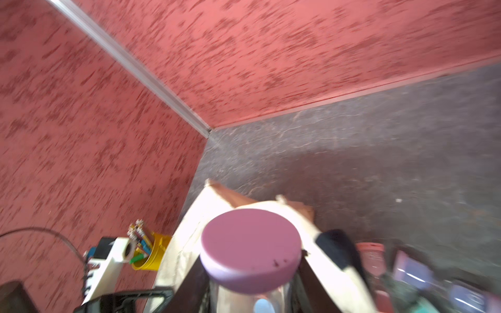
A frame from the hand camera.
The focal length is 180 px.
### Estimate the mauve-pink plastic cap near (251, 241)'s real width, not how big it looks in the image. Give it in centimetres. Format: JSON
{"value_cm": 4.0}

